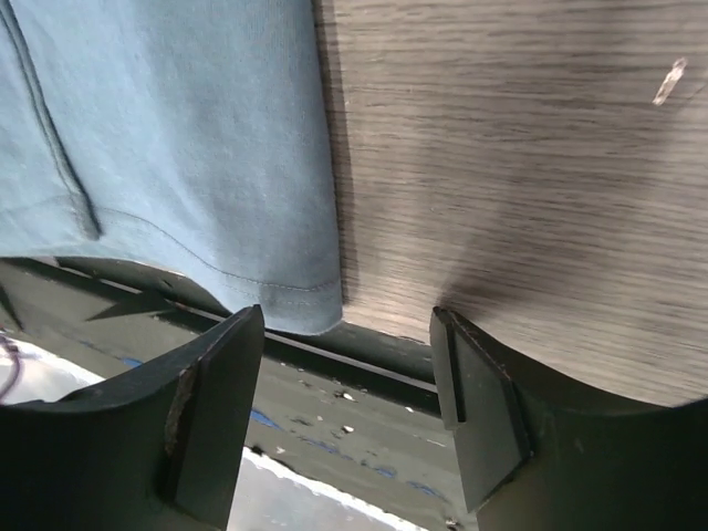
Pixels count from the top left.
### Ranking pixel column 678, row 235 and pixel column 253, row 228 by distance from the camera, which comes out farther?
Pixel column 253, row 228 is more distant.

### Pixel column 465, row 325 or pixel column 139, row 475: which one is nearer the camera?
Pixel column 139, row 475 is closest.

### Work out how far pixel column 469, row 199 is from the camera's viewpoint.
120 millimetres.

### I want to know how far pixel column 548, row 211 is from the camera.
It's 111 millimetres away.

